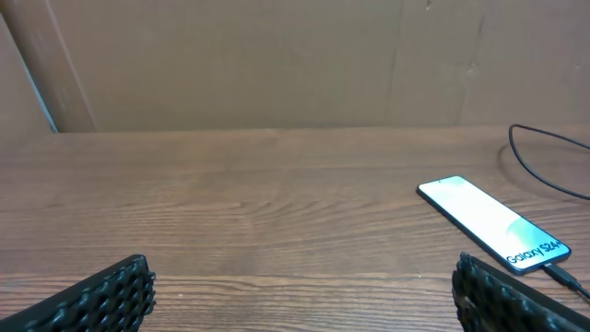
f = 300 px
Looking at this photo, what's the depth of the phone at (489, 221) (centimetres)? Its depth is about 34.7cm.
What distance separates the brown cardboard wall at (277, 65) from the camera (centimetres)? About 57.7cm from the camera.
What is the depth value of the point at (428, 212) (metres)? Estimated at 0.377m.
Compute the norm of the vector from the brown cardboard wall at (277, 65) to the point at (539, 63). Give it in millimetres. The distance is about 491mm.
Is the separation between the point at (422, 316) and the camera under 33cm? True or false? true
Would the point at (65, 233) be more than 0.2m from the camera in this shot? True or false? true
